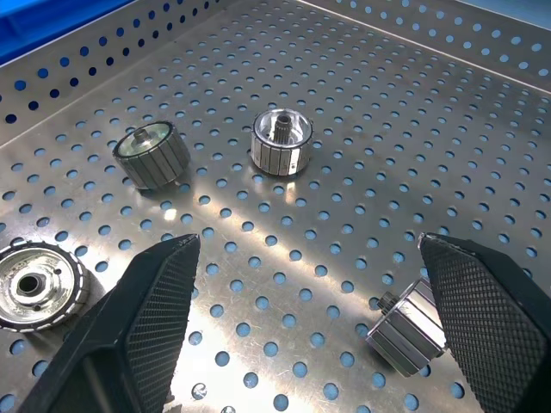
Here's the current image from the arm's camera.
| the point at (17, 120) z distance from camera (inches) | 8.7 |
| roller position in the image | (405, 330) |
